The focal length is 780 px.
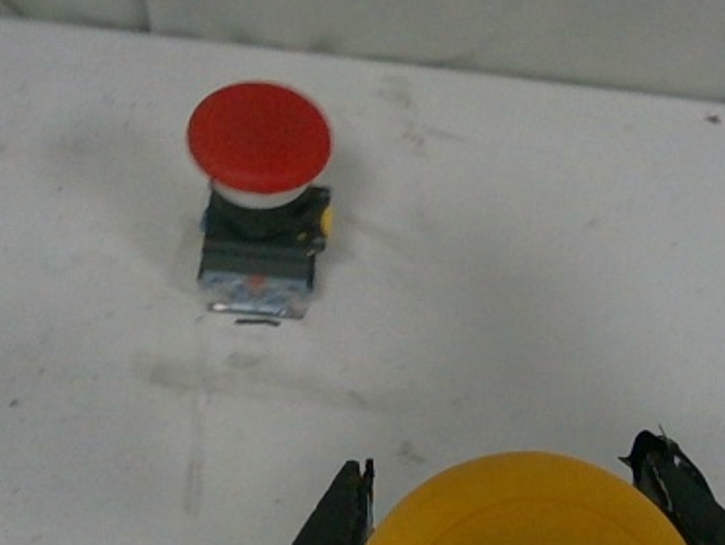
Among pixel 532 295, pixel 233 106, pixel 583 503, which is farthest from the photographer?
pixel 532 295

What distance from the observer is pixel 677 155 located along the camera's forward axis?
0.327 m

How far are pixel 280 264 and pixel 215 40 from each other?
5.18 inches

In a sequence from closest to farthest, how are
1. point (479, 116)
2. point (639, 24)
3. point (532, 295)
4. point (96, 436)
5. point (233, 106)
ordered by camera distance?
point (233, 106)
point (96, 436)
point (532, 295)
point (639, 24)
point (479, 116)

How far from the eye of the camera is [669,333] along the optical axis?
278 millimetres

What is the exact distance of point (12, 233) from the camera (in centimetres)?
26.9

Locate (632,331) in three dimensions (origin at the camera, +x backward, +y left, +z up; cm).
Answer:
(-27.7, -9.8, -2.1)

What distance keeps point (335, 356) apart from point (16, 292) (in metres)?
0.105

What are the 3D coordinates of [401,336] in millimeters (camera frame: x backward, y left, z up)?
(-265, -14, -22)

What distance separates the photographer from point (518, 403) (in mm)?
256

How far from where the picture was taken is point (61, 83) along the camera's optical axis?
1.008ft

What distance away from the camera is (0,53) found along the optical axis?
1.022ft

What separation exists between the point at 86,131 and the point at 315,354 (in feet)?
0.405

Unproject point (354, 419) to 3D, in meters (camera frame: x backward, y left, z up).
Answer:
(-0.246, 0.002, -0.046)

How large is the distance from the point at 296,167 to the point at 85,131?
12.7cm

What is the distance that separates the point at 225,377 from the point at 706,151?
22.7cm

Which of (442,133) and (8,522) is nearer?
(8,522)

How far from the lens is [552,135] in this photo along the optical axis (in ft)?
1.063

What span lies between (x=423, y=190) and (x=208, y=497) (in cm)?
13.9

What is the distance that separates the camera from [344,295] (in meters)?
0.271

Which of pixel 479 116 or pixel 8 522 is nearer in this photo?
pixel 8 522

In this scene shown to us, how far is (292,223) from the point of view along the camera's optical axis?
0.738ft

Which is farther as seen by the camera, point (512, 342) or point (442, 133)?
point (442, 133)
